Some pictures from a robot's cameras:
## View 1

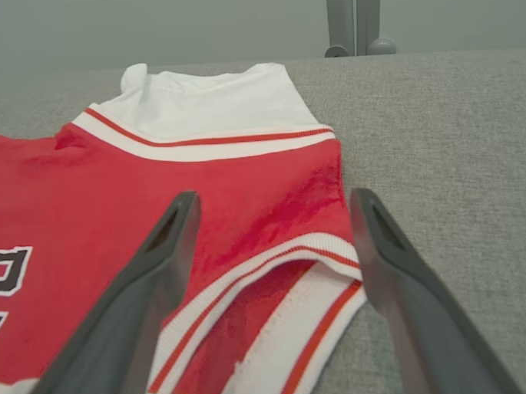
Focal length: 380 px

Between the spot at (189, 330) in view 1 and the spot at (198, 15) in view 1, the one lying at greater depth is the spot at (198, 15) in view 1.
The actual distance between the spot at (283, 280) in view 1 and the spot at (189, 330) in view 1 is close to 3.8 centimeters.
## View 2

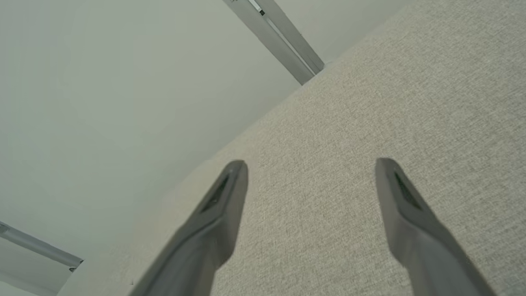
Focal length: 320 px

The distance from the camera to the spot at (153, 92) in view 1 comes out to 25.2 centimeters.
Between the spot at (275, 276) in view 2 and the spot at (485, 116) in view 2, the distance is 17.9 centimeters.
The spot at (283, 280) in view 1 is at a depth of 14.5 centimeters.
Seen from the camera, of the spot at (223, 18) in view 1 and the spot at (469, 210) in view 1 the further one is the spot at (223, 18) in view 1.
